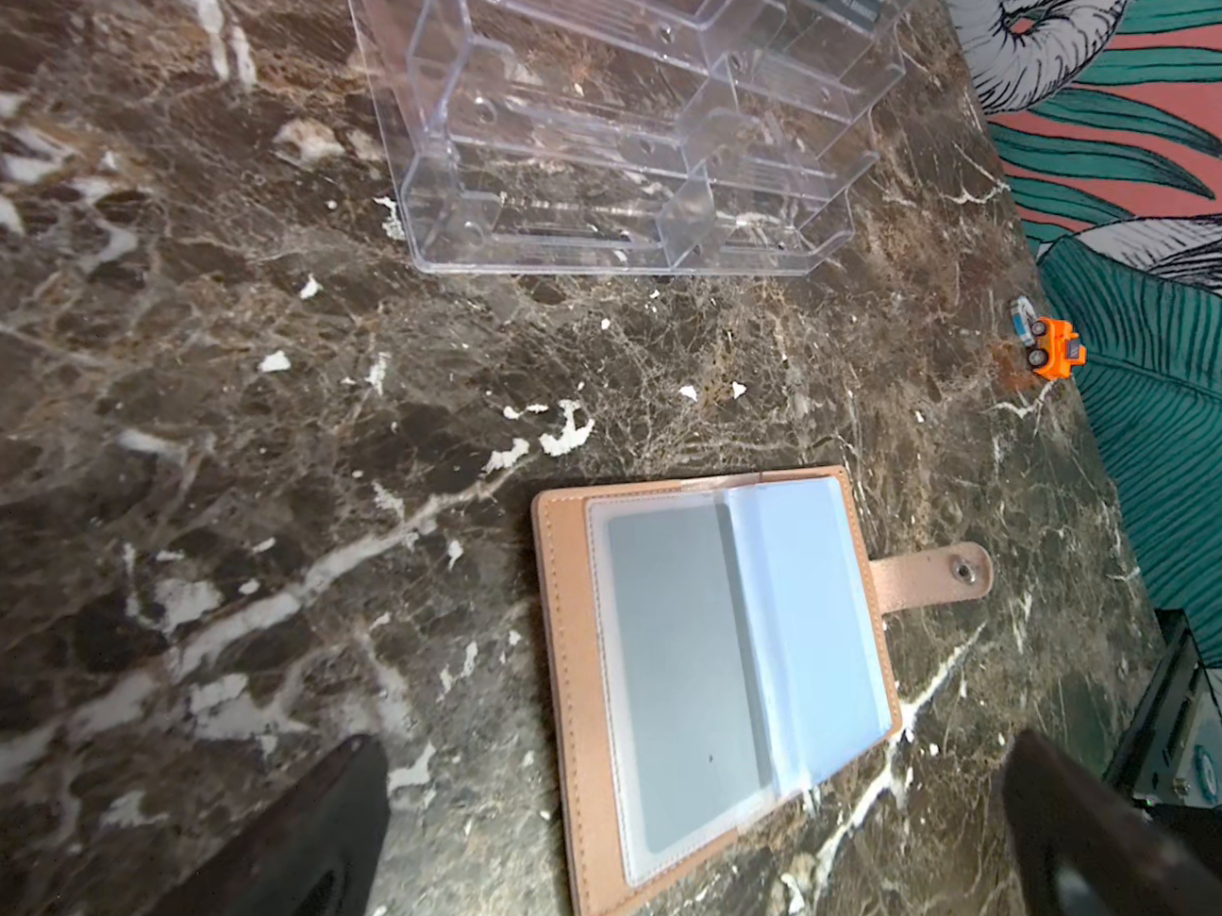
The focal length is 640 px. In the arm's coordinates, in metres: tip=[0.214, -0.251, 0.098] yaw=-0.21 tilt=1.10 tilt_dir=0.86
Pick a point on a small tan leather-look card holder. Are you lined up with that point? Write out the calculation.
Small tan leather-look card holder: at (722, 597)
Where the gripper would land if it went straight down: (449, 747)
Error right in the image: about 0.081 m
Error up in the image: about 0.040 m
Image right, in the arm's axes = (cos(yaw), sin(yaw)) = (cos(-0.21), sin(-0.21)) = (0.978, -0.208)
Image up, in the arm's axes = (-sin(yaw), cos(yaw)) = (0.208, 0.978)
Move = error right * image right + error up * image up = 0.081 * (0.978, -0.208) + 0.040 * (0.208, 0.978) = (0.088, 0.022) m
Target = tip + move = (0.214, -0.251) + (0.088, 0.022) = (0.302, -0.229) m
Distance to move = sqrt(0.088^2 + 0.022^2) = 0.091 m
Lined up (within 0.02 m)? 0.091 >= 0.02, so no
